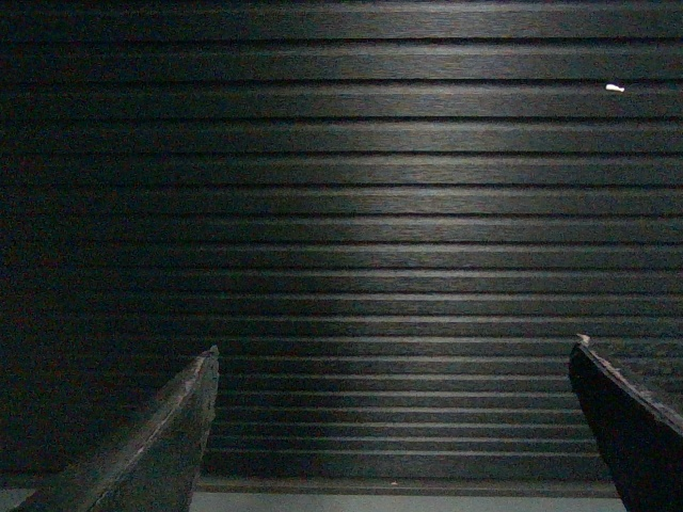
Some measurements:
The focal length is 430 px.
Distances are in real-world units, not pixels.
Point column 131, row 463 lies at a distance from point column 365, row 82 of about 0.252 meters.
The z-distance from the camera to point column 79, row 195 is 0.304 meters.
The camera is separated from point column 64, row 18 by 0.256 meters.
